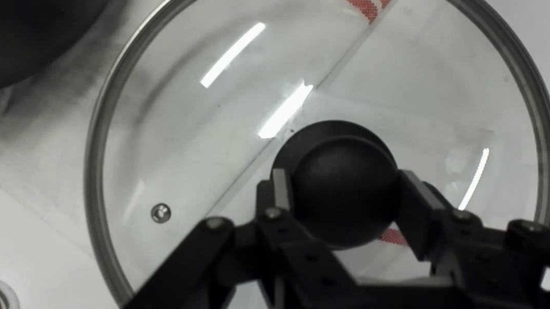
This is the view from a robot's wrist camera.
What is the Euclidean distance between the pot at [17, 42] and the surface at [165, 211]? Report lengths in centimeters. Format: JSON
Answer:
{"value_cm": 13.4}
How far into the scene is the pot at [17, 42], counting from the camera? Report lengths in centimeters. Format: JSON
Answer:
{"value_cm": 18.2}
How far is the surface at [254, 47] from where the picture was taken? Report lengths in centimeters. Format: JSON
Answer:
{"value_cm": 26.3}
